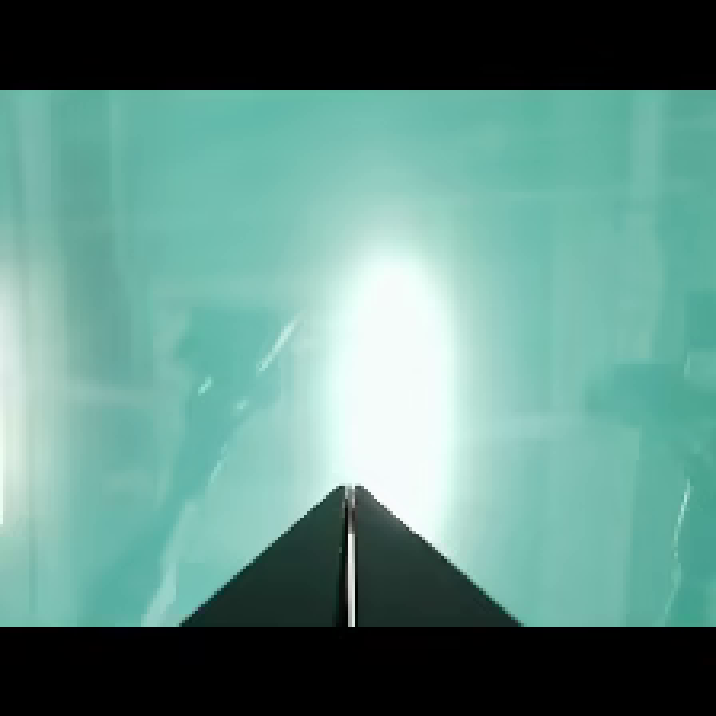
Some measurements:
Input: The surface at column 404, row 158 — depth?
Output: roughly 38.5 cm
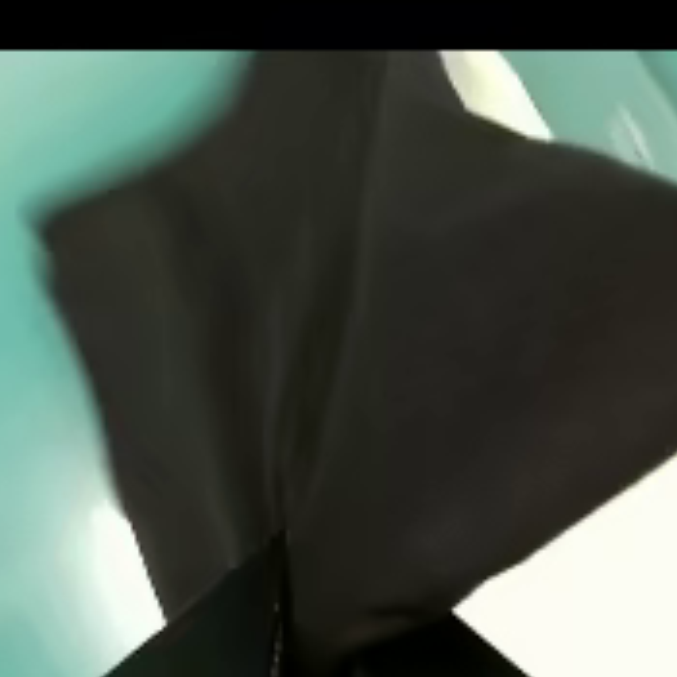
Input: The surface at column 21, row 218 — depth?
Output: roughly 40.5 cm
